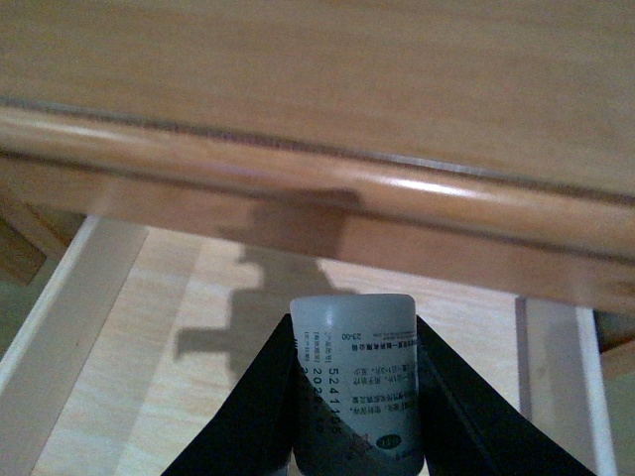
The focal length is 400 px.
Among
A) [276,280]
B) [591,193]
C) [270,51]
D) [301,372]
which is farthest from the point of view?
[276,280]

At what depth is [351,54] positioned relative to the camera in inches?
6.81

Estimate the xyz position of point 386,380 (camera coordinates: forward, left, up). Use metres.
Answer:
(0.080, -0.014, -0.028)

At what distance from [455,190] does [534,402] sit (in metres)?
0.227

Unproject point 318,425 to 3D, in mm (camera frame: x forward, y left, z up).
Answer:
(80, 0, -37)

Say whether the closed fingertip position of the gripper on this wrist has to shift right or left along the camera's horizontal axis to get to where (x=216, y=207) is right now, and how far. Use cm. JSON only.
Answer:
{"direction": "left", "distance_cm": 5.8}

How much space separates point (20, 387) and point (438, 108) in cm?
28.4

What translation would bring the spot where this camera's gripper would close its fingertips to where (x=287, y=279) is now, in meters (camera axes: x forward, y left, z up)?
(0.237, 0.034, -0.008)

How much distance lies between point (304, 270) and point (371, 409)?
0.263 meters

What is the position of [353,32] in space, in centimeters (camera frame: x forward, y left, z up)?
(18.2, -1.7, 9.8)

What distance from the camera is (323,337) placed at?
0.268 ft

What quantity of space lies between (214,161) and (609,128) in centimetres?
15.1

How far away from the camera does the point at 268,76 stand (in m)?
0.165

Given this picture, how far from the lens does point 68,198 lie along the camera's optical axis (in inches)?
8.59

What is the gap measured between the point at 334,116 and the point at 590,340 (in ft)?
0.711

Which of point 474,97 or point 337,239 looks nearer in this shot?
point 474,97

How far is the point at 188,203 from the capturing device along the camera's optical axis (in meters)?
0.196

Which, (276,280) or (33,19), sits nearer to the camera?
(33,19)

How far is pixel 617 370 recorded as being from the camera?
0.257m

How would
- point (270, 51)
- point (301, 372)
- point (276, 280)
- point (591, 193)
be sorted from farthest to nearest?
1. point (276, 280)
2. point (270, 51)
3. point (591, 193)
4. point (301, 372)

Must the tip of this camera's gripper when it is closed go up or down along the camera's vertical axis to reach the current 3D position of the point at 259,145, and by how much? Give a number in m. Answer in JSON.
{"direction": "up", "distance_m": 0.059}

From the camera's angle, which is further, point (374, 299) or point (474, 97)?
point (474, 97)

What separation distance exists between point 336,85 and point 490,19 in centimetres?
9.1

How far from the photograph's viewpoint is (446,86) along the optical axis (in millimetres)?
160

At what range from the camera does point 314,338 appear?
0.083m

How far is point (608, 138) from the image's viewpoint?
0.479 feet

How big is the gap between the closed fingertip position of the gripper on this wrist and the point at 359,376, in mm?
21
